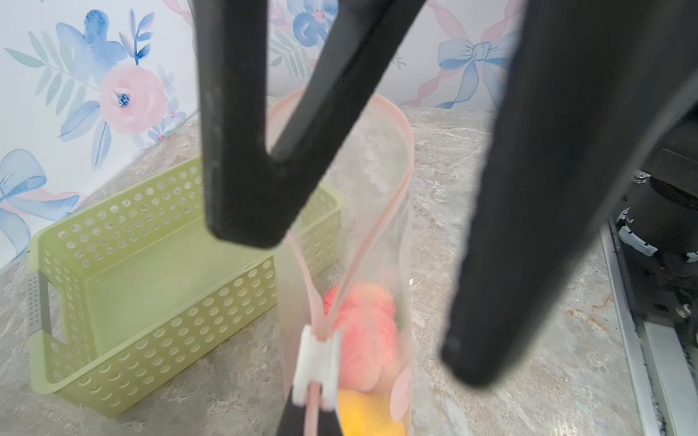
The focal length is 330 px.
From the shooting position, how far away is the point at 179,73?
663mm

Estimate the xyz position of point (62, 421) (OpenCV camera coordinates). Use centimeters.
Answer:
(-26.3, 17.5, 27.9)

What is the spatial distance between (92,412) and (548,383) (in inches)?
15.71

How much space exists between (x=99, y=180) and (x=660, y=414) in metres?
0.750

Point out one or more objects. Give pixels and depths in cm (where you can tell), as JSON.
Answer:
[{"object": "counter", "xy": [511, 420], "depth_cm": 27.7}, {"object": "zip-top bag", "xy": [371, 148]}, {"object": "white slider", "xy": [317, 359]}]

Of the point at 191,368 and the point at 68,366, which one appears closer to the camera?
the point at 68,366

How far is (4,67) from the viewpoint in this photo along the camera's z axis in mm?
394

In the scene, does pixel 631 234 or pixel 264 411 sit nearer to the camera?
pixel 264 411

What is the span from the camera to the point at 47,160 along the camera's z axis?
0.459 m

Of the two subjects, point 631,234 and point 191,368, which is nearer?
point 191,368

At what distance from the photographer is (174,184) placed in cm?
41.1

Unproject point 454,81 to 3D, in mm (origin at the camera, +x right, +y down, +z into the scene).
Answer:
(189, -236, 631)

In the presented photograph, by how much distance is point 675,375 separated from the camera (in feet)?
0.977

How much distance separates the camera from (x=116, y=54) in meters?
0.531

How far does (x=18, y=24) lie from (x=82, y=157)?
0.618 ft

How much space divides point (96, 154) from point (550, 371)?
2.245 ft

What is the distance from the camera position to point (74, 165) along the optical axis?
49.8 centimetres

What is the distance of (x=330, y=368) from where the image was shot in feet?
0.313
